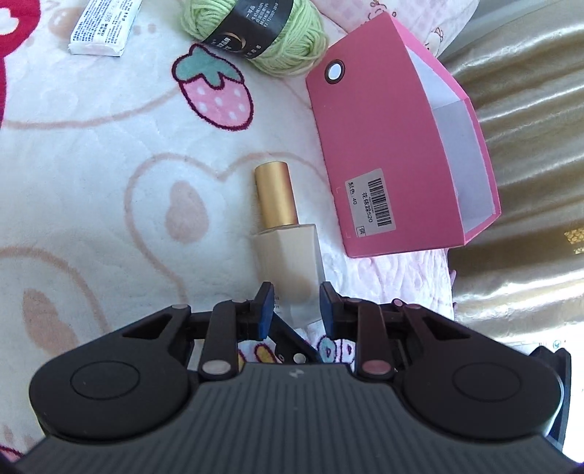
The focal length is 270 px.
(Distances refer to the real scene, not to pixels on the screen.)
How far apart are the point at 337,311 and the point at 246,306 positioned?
3.8 centimetres

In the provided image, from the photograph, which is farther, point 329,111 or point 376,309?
point 329,111

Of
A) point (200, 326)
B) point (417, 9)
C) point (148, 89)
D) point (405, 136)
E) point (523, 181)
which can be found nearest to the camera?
point (200, 326)

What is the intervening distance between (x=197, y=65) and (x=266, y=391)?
0.209 m

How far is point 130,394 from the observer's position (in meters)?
0.044

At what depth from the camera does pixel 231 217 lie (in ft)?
0.558

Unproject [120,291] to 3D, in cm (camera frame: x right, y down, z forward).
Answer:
(-8.9, 3.4, 11.7)

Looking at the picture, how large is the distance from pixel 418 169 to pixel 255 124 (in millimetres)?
125

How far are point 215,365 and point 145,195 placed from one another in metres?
0.112

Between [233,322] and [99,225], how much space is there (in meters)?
0.093

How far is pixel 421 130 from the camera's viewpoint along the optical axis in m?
0.169

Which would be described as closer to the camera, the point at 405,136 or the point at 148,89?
the point at 148,89

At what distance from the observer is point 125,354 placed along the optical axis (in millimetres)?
56

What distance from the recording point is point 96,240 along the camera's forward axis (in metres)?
0.113

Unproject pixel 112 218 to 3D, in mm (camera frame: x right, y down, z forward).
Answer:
(-96, -4, 121)

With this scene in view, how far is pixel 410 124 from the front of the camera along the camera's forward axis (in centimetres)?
17.5

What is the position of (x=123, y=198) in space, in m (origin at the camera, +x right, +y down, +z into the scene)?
(-0.093, -0.015, 0.127)

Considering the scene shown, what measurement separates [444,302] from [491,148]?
1.608ft

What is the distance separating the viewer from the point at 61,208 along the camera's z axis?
0.336 ft

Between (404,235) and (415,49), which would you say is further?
(415,49)

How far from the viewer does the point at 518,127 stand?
50.0 cm

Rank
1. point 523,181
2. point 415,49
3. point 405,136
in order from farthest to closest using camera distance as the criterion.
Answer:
point 523,181 → point 415,49 → point 405,136

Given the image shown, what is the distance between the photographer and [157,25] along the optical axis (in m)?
0.150
